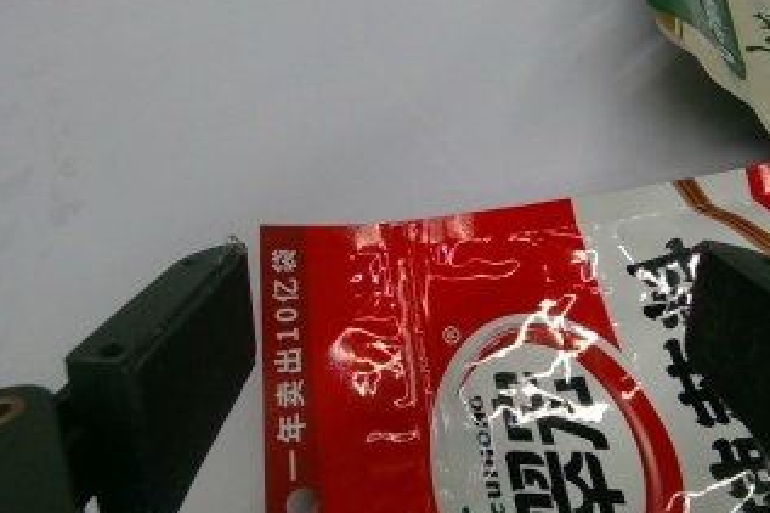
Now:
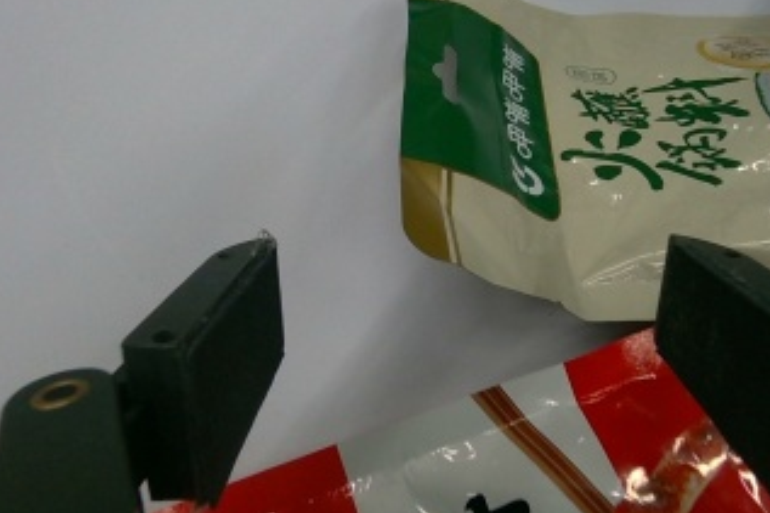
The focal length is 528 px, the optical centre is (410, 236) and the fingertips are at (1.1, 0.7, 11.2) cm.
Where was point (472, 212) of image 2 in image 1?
[696, 48]
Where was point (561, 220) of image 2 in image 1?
[747, 82]
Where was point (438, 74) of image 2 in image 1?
out of view
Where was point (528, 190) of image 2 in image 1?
[726, 57]
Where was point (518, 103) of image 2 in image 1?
[713, 12]
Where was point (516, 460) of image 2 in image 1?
[706, 222]
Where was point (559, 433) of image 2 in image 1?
[741, 209]
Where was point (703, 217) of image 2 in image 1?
out of view
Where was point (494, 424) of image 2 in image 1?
[686, 203]
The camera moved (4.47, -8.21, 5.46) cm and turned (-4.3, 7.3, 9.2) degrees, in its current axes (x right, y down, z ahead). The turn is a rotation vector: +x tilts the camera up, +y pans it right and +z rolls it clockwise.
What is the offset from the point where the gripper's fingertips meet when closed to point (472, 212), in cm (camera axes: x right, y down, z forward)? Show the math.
Match in image 1: (696, 48)
Lens distortion: small
With the camera's turn undone = (696, 48) rotated by (4.3, -7.3, -9.2) degrees = (587, -24)
Shift in y = -24 - 212 = -236 px
Pixels from centre = -24 - 236 = -260 px
Depth = (focal length * move down - pixels from centre * move ahead) / shift = (528 * (-8.21) - (-260) * 5.46) / (-236) = (-4334.88 - (-1419.6)) / (-236) = -2915.28 / (-236) = 12.4 cm
Right of the camera = (x - centre x) * depth / focal length = (472 - 410) * 12.4 / 528 = 1.5 cm
Down from the camera = (y - centre y) * depth / focal length = (212 - 236) * 12.4 / 528 = -0.6 cm
From the fingertips = (right, down, depth) - fingertips = (1.5, -0.6, 12.4) - (1.1, 0.7, 11.2) = (0.4, -1.3, 1.2) cm
Between the fingers? maybe
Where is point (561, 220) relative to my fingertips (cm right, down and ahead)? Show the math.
Match in image 1: (747, 82)
Lens distortion: small
With the camera's turn undone = (747, 82) rotated by (4.3, -7.3, -9.2) degrees = (637, 5)
Shift in y = 5 - 220 = -215 px
Pixels from centre = 5 - 236 = -231 px
Depth = (focal length * move down - pixels from centre * move ahead) / shift = (528 * (-8.21) - (-231) * 5.46) / (-215) = (-4334.88 - (-1261.26)) / (-215) = -3073.62 / (-215) = 14.3 cm
Right of the camera = (x - centre x) * depth / focal length = (561 - 410) * 14.3 / 528 = 4.1 cm
Down from the camera = (y - centre y) * depth / focal length = (220 - 236) * 14.3 / 528 = -0.4 cm
From the fingertips = (right, down, depth) - fingertips = (4.1, -0.4, 14.3) - (1.1, 0.7, 11.2) = (3.0, -1.1, 3.1) cm
Between the fingers? no
